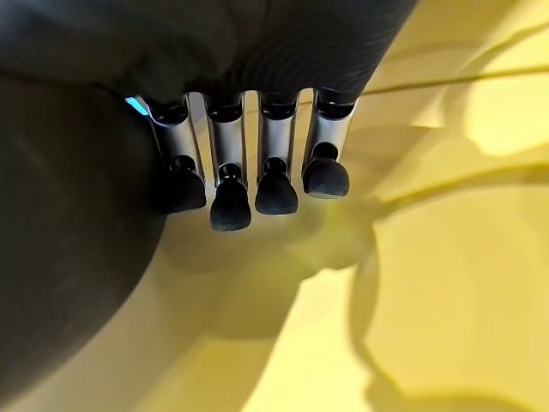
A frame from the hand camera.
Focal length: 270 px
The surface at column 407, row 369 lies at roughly 9.1 centimeters from the camera.
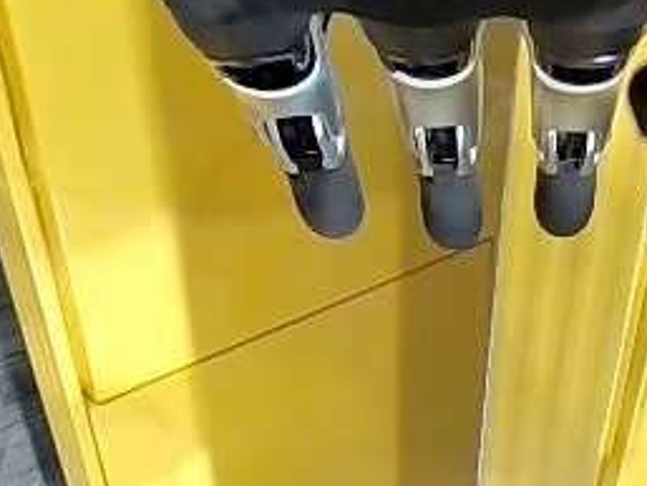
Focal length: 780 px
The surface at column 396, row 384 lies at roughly 70.9 centimeters from the camera.
